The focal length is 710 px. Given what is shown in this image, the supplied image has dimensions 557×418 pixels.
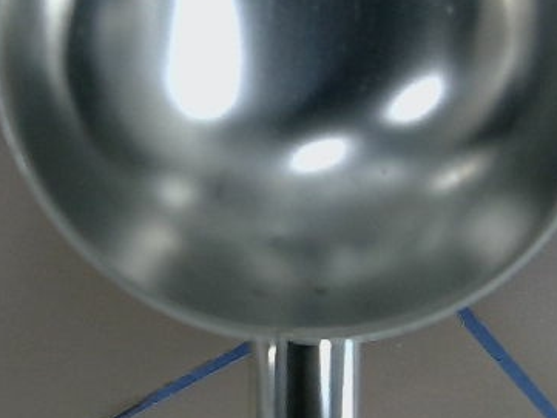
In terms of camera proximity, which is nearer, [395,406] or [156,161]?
[156,161]

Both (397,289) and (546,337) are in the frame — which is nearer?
(397,289)

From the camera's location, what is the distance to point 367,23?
145 mm

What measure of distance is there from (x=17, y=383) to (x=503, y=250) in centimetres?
40.4

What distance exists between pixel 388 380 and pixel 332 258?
37.5 centimetres

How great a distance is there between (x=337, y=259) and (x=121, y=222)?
0.124 ft

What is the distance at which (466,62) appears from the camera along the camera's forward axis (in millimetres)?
141

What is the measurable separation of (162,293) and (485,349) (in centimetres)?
39.1

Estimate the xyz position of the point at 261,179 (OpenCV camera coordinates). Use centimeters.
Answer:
(-0.3, -0.5, 13.1)

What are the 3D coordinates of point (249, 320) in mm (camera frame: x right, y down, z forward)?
(-5, 18, 114)

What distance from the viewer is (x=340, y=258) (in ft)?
0.41

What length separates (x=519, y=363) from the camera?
1.575 feet

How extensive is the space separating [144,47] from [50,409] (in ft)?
1.32

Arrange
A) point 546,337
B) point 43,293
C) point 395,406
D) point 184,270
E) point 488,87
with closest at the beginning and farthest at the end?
1. point 184,270
2. point 488,87
3. point 43,293
4. point 546,337
5. point 395,406

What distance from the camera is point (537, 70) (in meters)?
0.14

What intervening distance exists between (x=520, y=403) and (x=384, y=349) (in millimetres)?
117

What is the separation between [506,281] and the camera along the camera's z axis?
43.3 cm

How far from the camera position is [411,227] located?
131 millimetres

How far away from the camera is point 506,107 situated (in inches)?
5.40

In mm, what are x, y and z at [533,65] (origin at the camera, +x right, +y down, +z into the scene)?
(48, -27, 138)

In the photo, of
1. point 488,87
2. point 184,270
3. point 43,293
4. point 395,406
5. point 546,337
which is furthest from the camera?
point 395,406

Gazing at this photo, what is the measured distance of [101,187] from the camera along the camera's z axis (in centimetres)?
12.0
